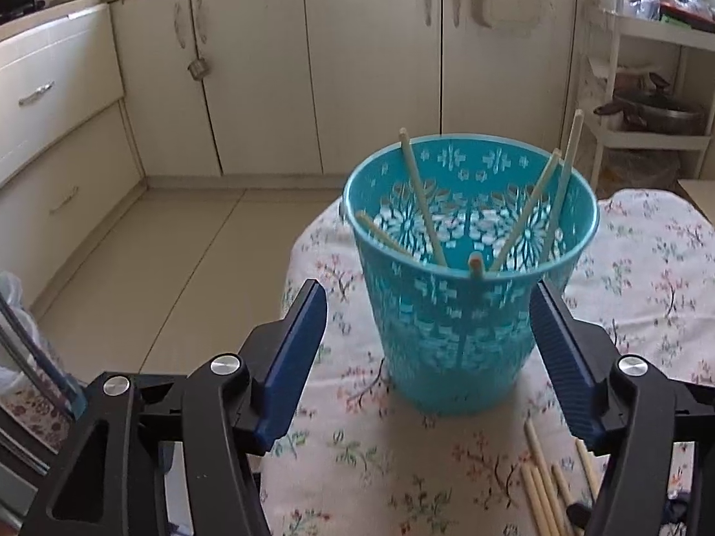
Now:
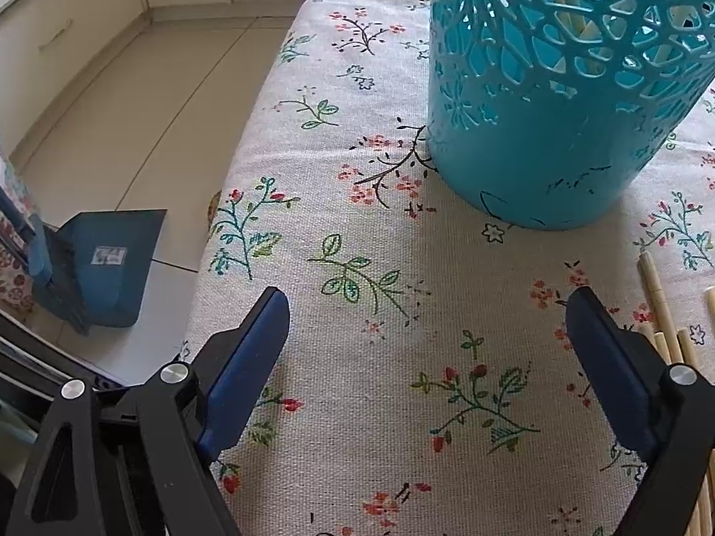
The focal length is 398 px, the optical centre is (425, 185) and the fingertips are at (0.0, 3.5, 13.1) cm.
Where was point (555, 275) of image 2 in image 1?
[466, 441]
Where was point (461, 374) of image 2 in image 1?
[413, 497]
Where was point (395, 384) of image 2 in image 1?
[378, 503]
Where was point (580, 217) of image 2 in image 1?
[481, 407]
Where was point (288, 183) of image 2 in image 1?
[308, 402]
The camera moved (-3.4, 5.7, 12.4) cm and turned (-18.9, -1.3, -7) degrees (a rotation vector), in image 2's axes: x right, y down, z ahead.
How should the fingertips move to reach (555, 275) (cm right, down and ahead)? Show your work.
Same point in image 1: (466, 441)
Lens distortion: large, but it has little effect on this depth
Without the rotation = (466, 441) rotated by (18.9, 1.3, 7) degrees = (449, 287)
Shift in x = 449 - 555 = -106 px
Pixels from centre = 449 - 425 = 24 px
Depth = (focal length * move right - pixels from centre * move ahead) / shift = (398 * (-3.4) - 24 * 12.4) / (-106) = (-1353.2 - 297.6) / (-106) = -1650.8 / (-106) = 15.6 cm
Right of the camera ~ 5.4 cm
Down from the camera ~ 3.7 cm
Offset = (right, down, depth) - fingertips = (5.4, 3.7, 15.6) - (0.0, 3.5, 13.1) = (5.4, 0.2, 2.5) cm
Between the fingers? no
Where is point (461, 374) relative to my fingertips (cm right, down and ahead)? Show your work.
Same point in image 1: (413, 497)
Lens distortion: too large to triangulate
Estimated depth ~ 12.0 cm
Right of the camera ~ 1.2 cm
Down from the camera ~ 6.2 cm
Offset = (right, down, depth) - fingertips = (1.2, 6.2, 12.0) - (0.0, 3.5, 13.1) = (1.2, 2.7, -1.1) cm
Between the fingers? no
